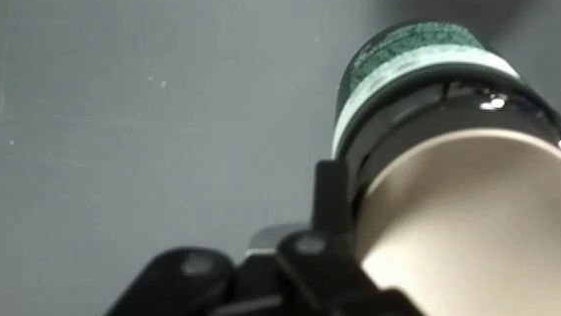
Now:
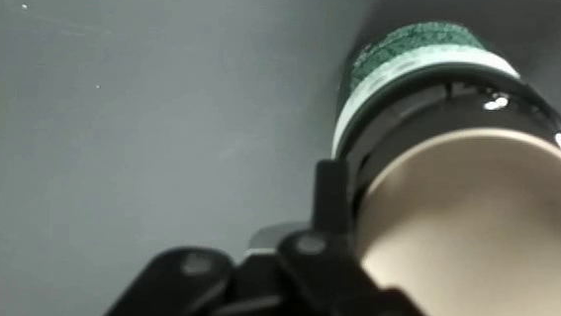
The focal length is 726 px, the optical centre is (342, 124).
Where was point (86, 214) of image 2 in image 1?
[59, 281]
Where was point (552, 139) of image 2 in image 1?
moved
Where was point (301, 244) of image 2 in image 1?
on the gripper
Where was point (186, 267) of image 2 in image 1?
on the gripper
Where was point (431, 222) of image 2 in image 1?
moved
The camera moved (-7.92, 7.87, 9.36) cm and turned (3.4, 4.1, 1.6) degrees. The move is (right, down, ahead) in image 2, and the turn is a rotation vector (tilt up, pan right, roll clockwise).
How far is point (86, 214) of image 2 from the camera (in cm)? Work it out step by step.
Match in image 1: (59, 281)
Lens distortion: small
Corrected for the turn = (59, 281) rotated by (-3.4, -4.1, -1.6) degrees = (-2, 341)
Disparity in y = 341 - 214 = 127 px
Pixels from centre = 341 - 124 = 217 px
Depth = (focal length * move down - pixels from centre * move ahead) / disparity = (726 * 7.87 - 217 * 9.36) / 127 = (5713.62 - 2031.12) / 127 = 3682.5 / 127 = 29.0 cm
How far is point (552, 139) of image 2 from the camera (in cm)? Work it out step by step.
Match in image 1: it moved, so can't triangulate
Estimated depth: about 15.6 cm
